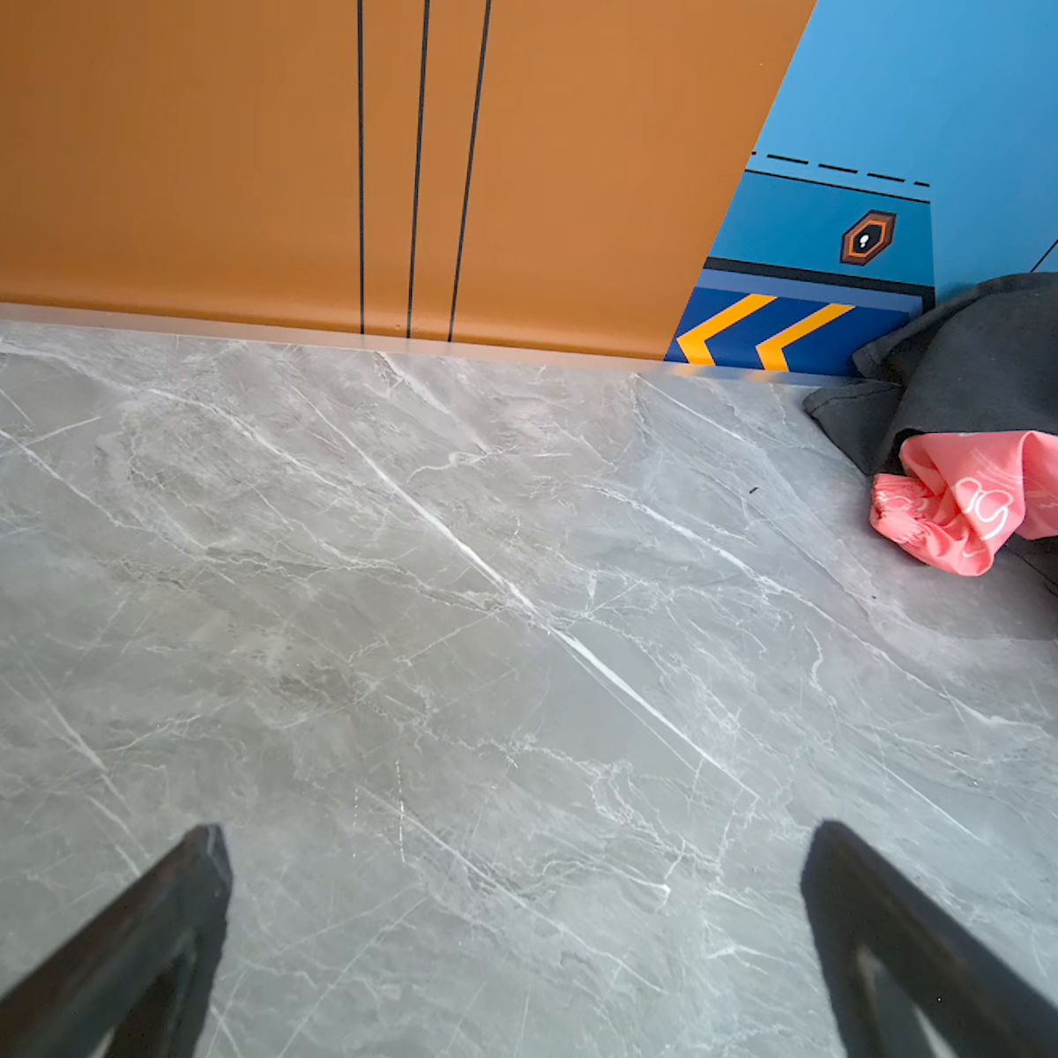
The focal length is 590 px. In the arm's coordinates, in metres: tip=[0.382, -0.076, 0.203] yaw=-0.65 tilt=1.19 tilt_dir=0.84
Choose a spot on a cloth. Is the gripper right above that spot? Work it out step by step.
Cloth: pixel (987, 487)
Spot straight below the gripper: (422, 987)
Offset right in the image ≈ 0.330 m
Offset up in the image ≈ 0.237 m
Image right, in the arm's axes = (cos(yaw), sin(yaw)) = (cos(-0.65), sin(-0.65)) = (0.796, -0.605)
Image up, in the arm's axes = (-sin(yaw), cos(yaw)) = (0.605, 0.796)
Move = offset right × image right + offset up × image up = 0.330 × (0.796, -0.605) + 0.237 × (0.605, 0.796) = (0.406, -0.011) m
Goal = tip + move = (0.382, -0.076) + (0.406, -0.011) = (0.788, -0.087) m
Distance to move = √(0.406² + (-0.011)²) = 0.406 m
Lined up (within 0.02 m)? 0.406 ≥ 0.02, so no
